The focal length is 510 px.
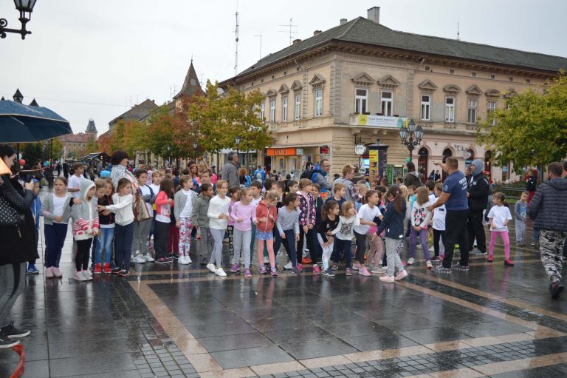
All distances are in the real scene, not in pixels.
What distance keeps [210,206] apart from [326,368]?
4.92 m

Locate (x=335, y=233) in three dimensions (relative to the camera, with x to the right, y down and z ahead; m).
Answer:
(0.94, 0.80, 9.24)

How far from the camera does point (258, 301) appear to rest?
24.0 ft

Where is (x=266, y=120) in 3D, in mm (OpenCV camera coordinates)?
(-1469, -6006, 45469)

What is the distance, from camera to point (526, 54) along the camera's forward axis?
4856 centimetres

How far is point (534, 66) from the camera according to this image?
44.3m

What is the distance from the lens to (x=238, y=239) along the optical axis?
9.22 metres

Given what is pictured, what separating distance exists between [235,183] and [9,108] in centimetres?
632

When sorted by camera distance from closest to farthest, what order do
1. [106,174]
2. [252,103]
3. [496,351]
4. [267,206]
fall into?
1. [496,351]
2. [267,206]
3. [106,174]
4. [252,103]

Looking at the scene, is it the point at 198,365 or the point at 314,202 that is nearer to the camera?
the point at 198,365

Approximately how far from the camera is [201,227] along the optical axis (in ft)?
33.2

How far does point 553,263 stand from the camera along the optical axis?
7.92 metres

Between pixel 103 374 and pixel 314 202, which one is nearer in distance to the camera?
pixel 103 374

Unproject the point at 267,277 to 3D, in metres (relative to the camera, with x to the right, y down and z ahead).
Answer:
(-0.28, 1.55, 9.07)

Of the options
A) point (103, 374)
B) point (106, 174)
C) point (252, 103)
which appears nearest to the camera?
point (103, 374)

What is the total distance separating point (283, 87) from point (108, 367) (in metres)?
38.6

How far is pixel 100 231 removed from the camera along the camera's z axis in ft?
28.6

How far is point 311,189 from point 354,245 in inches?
115

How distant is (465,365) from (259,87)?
43038 mm

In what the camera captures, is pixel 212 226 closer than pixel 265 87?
Yes

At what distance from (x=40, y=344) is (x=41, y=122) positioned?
395 centimetres

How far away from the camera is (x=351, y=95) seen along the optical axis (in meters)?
36.7

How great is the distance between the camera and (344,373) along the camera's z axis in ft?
15.9
